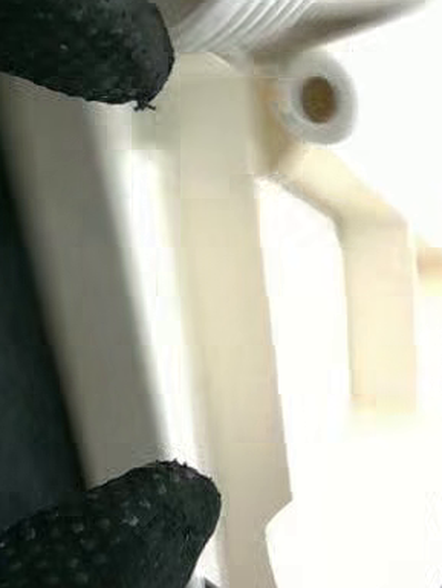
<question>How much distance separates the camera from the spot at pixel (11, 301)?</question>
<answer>15.7 cm</answer>
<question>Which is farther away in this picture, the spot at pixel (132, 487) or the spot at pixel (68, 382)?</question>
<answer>The spot at pixel (68, 382)</answer>
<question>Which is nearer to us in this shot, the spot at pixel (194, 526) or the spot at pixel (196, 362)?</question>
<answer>The spot at pixel (194, 526)</answer>
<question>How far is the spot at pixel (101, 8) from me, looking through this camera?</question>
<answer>7.0 cm</answer>
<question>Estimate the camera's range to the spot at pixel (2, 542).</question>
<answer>7.9 cm</answer>
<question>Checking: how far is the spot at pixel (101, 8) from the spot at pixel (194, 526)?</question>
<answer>7.2 cm</answer>
